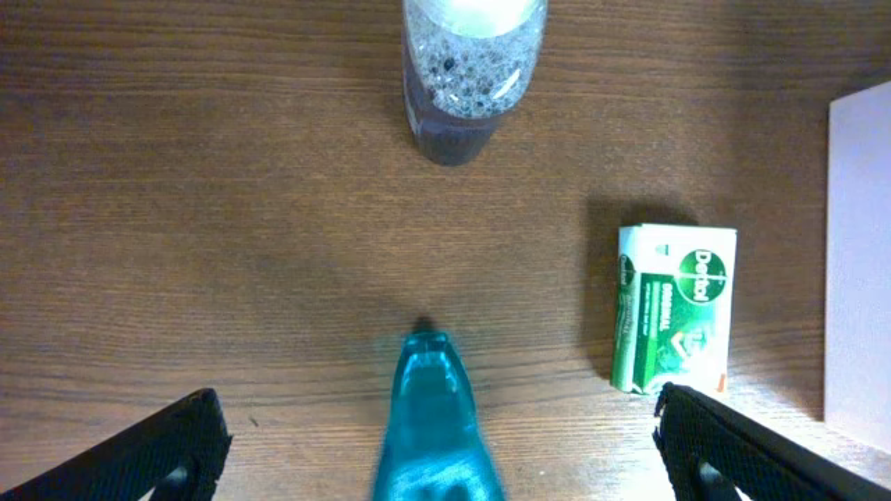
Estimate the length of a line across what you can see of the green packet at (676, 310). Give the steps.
True size ≈ 5.5 cm
Edge pixels: (617, 307), (729, 313)
Apparent size = √((729 − 617)² + (313 − 307)²) = 112 px
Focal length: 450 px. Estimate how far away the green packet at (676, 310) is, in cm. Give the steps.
Distance from the camera = focal length × true size / apparent size = 450 × 5.5 / 112 = 22.1 cm
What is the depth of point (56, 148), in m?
0.229
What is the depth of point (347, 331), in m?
0.241
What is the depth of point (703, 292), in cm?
22.6
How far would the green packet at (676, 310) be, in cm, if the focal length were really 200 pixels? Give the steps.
Distance from the camera = focal length × true size / apparent size = 200 × 5.5 / 112 = 9.8 cm
